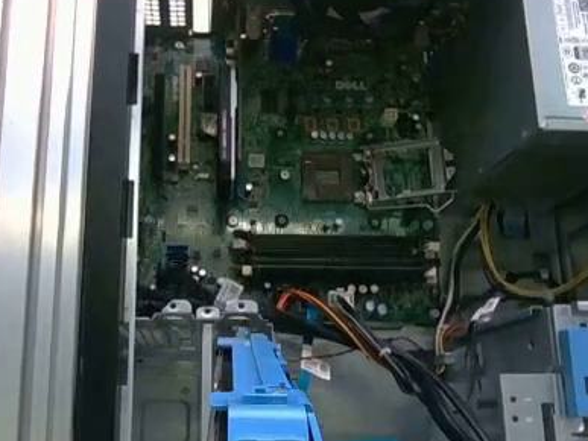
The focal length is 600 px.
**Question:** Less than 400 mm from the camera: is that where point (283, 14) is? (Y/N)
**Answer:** N

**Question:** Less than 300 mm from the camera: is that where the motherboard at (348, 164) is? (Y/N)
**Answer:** N

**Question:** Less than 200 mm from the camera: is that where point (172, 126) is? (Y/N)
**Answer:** N

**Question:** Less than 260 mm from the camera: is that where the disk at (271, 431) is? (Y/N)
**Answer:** Y

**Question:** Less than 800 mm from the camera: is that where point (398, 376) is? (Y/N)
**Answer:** Y

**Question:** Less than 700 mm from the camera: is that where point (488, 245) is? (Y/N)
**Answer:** Y

